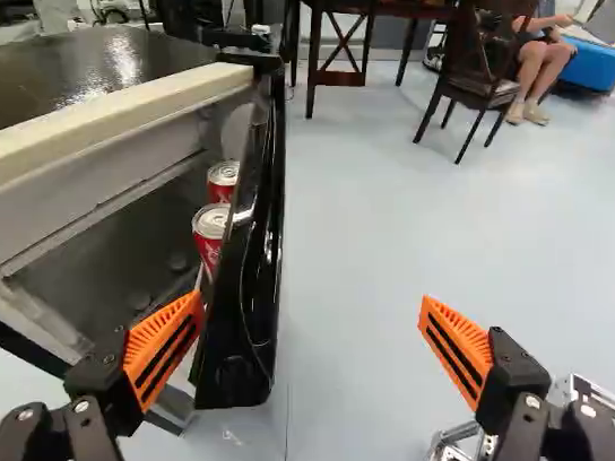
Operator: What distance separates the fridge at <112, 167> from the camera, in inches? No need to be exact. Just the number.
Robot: 15
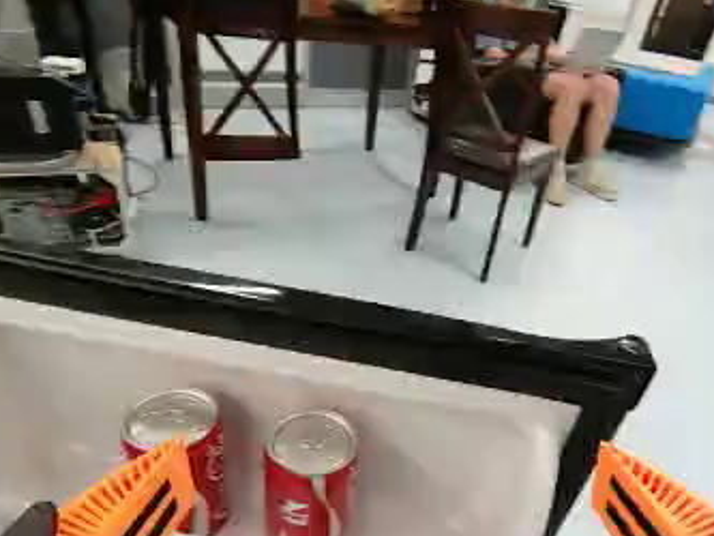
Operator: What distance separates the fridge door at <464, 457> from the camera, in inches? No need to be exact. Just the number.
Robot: 12
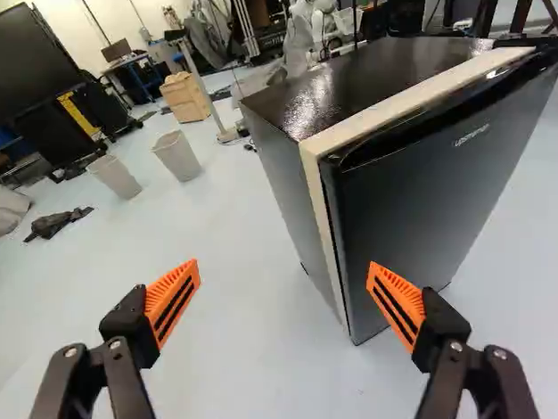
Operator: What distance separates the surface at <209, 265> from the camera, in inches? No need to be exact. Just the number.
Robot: 47
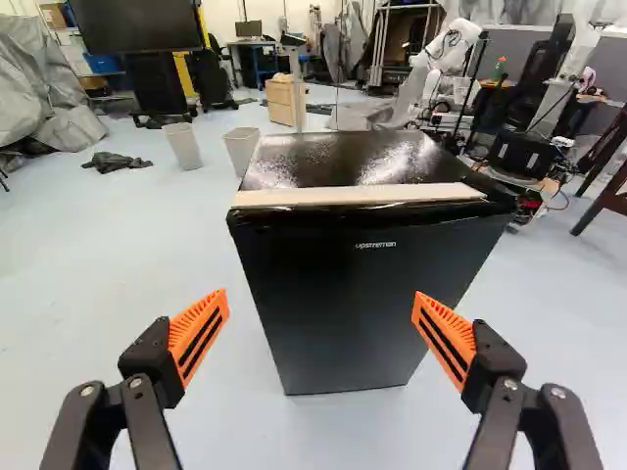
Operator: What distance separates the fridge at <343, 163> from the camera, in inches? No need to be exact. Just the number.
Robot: 20
